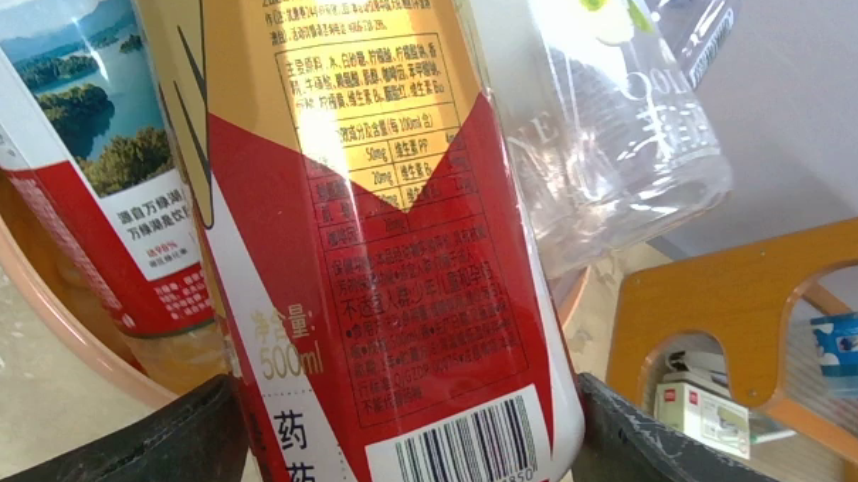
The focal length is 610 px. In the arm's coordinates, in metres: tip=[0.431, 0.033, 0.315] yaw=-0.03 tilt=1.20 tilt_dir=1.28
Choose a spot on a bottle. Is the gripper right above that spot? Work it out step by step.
Bottle: at (411, 407)
Spot straight below the gripper: (409, 384)
Error right in the image ≈ -0.022 m
Error up in the image ≈ -0.009 m
Image right, in the arm's axes = (cos(yaw), sin(yaw)) = (cos(-0.03), sin(-0.03)) = (1.000, -0.030)
Image up, in the arm's axes = (-sin(yaw), cos(yaw)) = (0.030, 1.000)
Move = error right · image right + error up · image up = -0.022 · (1.000, -0.030) + (-0.009) · (0.030, 1.000) = (-0.022, -0.008) m
New position = tip + move = (0.431, 0.033) + (-0.022, -0.008) = (0.409, 0.025) m
Length of the move = √((-0.022)² + (-0.008)²) = 0.023 m
Lined up (within 0.02 m)? 0.023 ≥ 0.02, so no
